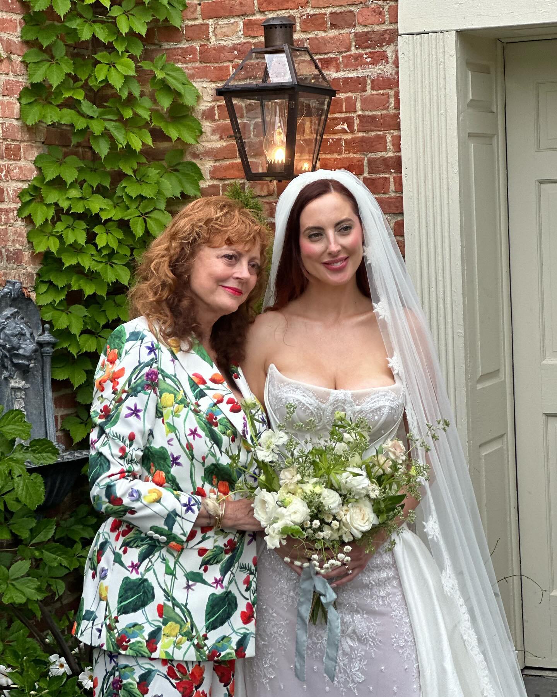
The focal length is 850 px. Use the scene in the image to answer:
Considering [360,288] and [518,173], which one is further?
[518,173]

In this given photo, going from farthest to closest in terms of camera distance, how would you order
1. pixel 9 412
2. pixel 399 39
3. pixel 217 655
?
pixel 399 39
pixel 9 412
pixel 217 655

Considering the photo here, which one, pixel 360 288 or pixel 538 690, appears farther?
pixel 538 690

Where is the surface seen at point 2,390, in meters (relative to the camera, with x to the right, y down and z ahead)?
(-1.00, 0.15, 3.05)

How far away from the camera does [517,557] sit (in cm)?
365

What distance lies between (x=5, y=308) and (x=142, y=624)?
1392 millimetres

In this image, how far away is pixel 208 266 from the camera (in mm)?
2361

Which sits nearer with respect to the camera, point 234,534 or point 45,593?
point 234,534

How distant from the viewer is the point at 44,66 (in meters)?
3.21

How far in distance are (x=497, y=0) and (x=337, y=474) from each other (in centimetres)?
194

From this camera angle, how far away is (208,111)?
3.50 meters

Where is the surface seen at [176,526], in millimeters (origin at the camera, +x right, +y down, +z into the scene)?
(-264, 460, 2184)

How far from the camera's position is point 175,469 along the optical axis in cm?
226

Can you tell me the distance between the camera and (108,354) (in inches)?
89.7

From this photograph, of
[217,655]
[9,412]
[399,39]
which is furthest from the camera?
[399,39]

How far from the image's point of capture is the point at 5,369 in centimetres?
305

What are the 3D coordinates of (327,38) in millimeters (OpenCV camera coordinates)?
(189, -1210, 3301)

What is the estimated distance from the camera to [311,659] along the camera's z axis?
2422 millimetres

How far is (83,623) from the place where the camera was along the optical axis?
7.55 ft

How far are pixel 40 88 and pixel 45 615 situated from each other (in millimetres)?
1956

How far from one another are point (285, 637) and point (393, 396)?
2.52 feet

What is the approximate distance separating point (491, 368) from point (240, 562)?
154 cm

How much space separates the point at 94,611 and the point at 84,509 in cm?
109
